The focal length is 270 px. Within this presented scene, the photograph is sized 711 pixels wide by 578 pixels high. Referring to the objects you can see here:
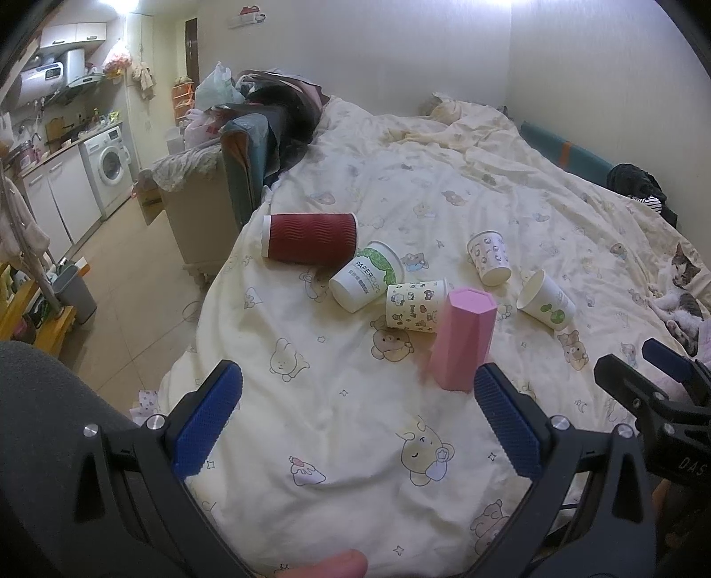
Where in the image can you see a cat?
(679, 294)

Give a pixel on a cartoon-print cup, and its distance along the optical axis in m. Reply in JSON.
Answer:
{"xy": [416, 307], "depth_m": 0.305}

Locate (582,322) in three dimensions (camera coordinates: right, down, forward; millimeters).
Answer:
(377, 61, 340)

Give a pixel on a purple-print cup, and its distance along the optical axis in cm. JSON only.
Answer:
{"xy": [489, 257], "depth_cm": 39.4}

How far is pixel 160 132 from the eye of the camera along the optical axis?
7.119ft

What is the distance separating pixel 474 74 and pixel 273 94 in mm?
1317

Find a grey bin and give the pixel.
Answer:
[76,288]

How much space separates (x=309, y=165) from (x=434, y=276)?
1.532 ft

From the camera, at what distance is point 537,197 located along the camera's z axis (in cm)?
68.5

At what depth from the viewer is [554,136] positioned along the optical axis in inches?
41.09

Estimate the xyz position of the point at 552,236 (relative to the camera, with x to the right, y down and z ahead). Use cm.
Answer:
(45.8, -11.5, 51.9)

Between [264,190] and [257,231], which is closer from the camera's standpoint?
[257,231]

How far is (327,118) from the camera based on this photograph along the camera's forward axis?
107.6 cm

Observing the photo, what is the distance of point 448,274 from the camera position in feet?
1.384

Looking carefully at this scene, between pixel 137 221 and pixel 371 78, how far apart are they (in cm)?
195.7

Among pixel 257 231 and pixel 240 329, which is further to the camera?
pixel 257 231

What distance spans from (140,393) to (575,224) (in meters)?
1.276

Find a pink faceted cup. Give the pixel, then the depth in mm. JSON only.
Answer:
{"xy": [464, 340], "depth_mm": 242}

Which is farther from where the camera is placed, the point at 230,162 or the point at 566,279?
the point at 230,162

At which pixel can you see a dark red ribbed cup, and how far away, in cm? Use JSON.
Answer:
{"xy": [309, 240], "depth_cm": 35.8}

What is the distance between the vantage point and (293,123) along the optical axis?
103.7 cm

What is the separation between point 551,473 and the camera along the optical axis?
0.140 ft

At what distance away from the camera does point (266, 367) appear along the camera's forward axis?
26.1 centimetres
